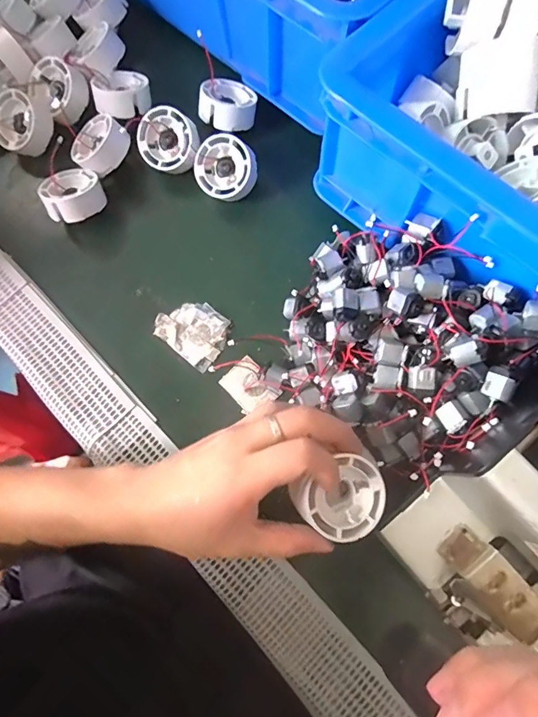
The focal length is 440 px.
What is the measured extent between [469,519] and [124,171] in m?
0.44

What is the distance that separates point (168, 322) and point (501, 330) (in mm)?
272

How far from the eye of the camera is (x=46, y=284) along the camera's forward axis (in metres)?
0.45

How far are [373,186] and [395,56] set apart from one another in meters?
0.09

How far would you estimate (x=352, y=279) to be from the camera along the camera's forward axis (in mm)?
342

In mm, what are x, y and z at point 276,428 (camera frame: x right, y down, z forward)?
(5, 42, 264)

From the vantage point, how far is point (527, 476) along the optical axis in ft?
0.74

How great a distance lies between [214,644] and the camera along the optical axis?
1.366 ft

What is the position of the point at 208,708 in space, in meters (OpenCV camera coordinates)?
(-0.053, 0.311, 0.388)

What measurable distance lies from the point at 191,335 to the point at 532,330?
0.882 feet

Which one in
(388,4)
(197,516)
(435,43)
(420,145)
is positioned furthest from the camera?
(435,43)

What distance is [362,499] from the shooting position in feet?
0.94

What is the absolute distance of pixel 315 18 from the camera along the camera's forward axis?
1.060ft

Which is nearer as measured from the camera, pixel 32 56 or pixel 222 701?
pixel 222 701

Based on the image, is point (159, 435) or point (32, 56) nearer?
point (159, 435)

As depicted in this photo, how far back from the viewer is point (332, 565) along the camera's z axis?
0.44 meters

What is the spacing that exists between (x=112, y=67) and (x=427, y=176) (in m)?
0.35

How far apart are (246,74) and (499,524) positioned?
1.450ft

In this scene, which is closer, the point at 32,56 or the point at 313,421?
the point at 313,421

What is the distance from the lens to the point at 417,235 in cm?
33.4

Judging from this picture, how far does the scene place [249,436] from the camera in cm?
26.3

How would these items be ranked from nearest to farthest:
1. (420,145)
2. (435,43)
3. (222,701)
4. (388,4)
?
(420,145)
(388,4)
(435,43)
(222,701)

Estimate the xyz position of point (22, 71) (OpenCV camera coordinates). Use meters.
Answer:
(-0.247, -0.288, 0.442)
